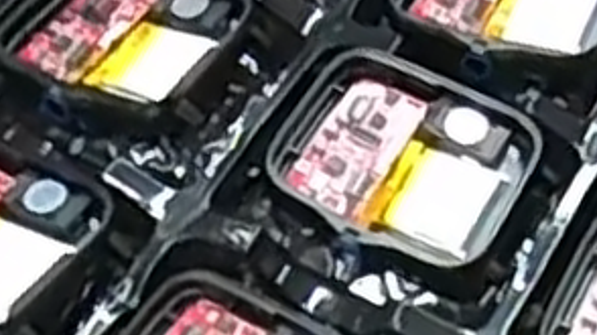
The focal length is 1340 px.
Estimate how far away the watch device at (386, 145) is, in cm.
23.6
